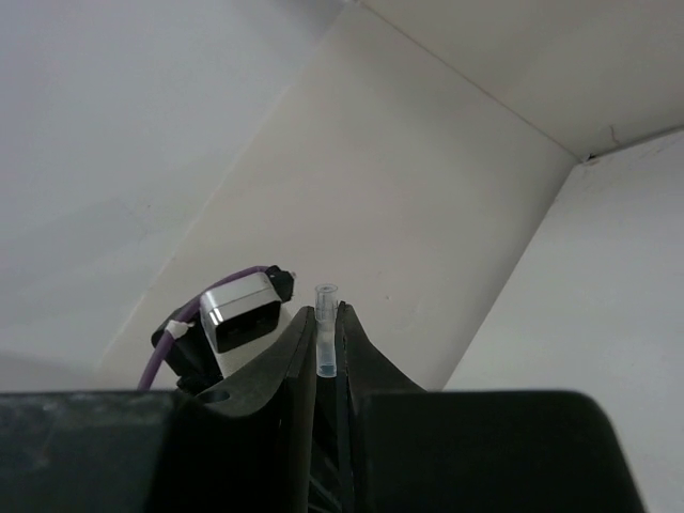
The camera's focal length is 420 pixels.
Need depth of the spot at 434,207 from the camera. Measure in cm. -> 82.6
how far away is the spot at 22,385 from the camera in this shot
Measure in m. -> 0.718
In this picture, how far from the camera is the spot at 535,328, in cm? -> 64.2
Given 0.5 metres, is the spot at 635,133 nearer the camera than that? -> No
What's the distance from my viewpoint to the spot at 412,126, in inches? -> 32.5
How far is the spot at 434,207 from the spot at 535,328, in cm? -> 30.0
